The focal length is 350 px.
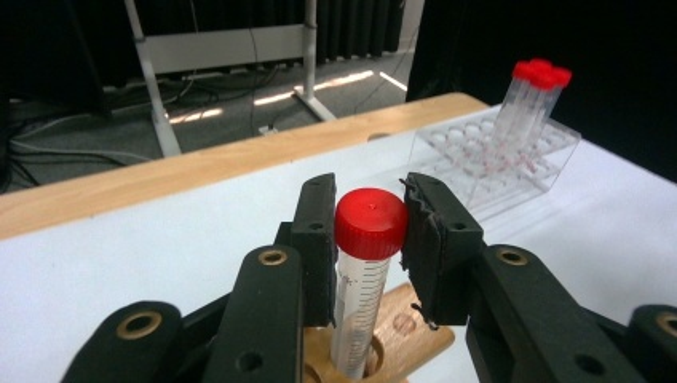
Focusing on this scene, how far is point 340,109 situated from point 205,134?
2.331 feet

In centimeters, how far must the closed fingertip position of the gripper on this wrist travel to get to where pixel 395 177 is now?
28.3

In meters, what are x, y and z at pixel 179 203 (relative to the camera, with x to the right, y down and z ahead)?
(-0.152, 0.011, 0.331)

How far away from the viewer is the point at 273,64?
7.286 feet

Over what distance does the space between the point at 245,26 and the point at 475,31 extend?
124.7 cm

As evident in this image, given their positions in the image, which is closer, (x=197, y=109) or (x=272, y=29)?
(x=272, y=29)

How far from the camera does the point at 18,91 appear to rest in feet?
5.024

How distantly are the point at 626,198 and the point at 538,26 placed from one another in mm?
907

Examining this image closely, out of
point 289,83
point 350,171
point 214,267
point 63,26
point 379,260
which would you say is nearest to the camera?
point 379,260

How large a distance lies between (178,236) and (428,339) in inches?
9.15

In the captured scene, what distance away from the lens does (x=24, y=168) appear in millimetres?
1303

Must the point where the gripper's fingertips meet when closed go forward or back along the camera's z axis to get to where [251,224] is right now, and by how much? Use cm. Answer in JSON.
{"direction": "forward", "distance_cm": 20.5}

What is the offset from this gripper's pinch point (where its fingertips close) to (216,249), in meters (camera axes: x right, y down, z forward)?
(-0.113, 0.041, 0.179)

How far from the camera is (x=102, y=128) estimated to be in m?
1.565

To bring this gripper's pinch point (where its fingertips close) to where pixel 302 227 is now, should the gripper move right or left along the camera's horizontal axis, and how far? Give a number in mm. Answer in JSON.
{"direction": "left", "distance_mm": 18}

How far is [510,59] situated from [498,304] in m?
1.366

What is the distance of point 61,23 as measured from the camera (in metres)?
1.182

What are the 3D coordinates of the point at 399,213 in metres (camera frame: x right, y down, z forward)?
(0.016, 0.005, 0.088)

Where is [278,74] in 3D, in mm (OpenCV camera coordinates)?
(-374, -737, 2158)

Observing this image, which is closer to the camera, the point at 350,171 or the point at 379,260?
the point at 379,260

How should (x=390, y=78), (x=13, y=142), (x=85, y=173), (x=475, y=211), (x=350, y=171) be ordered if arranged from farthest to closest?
(x=390, y=78) > (x=13, y=142) > (x=85, y=173) > (x=350, y=171) > (x=475, y=211)

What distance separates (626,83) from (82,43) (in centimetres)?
169.5

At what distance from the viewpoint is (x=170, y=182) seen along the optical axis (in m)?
0.386

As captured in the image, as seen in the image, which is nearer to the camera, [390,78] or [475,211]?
[475,211]

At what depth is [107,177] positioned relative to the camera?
1.259 ft

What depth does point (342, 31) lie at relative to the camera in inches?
90.59

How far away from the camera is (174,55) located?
1.466 metres
